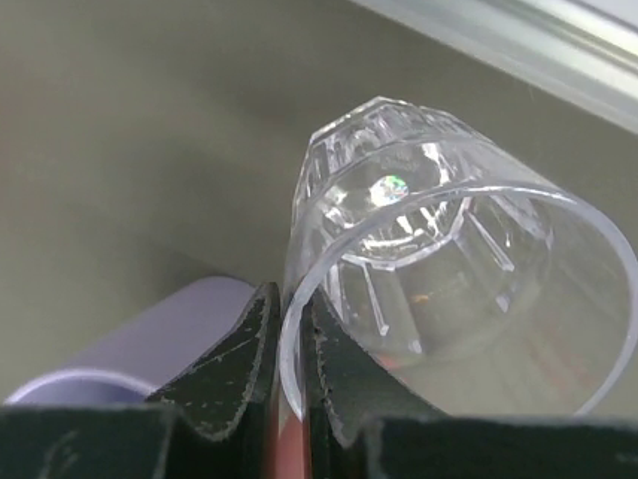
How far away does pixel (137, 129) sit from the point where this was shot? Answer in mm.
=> 283 millimetres
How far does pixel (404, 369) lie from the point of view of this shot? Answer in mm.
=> 194 millimetres
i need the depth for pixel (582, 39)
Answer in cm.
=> 24.9 centimetres
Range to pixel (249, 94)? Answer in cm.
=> 27.1 centimetres
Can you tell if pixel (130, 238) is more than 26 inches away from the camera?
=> No
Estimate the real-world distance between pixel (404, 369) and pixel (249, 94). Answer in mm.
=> 148 millimetres
